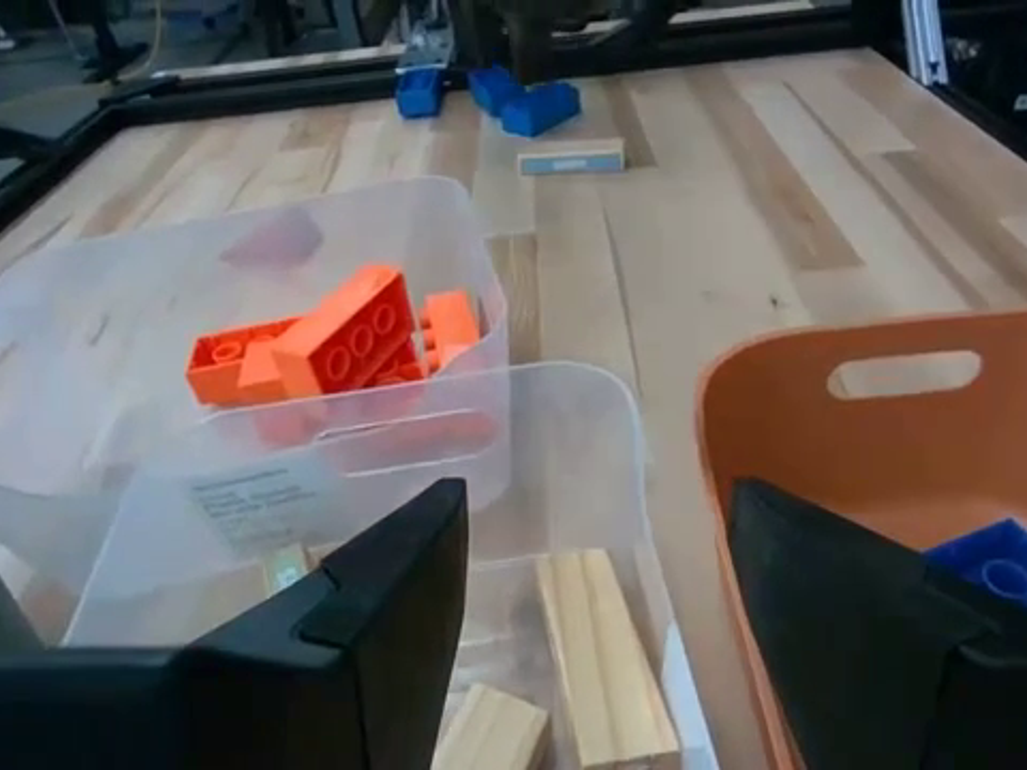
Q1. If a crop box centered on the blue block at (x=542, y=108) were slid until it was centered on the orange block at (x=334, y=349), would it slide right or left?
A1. left

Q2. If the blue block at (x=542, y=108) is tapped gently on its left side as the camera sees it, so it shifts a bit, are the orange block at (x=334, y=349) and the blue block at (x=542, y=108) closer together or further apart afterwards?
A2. further apart

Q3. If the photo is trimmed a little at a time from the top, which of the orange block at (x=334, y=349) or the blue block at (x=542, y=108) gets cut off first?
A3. the blue block

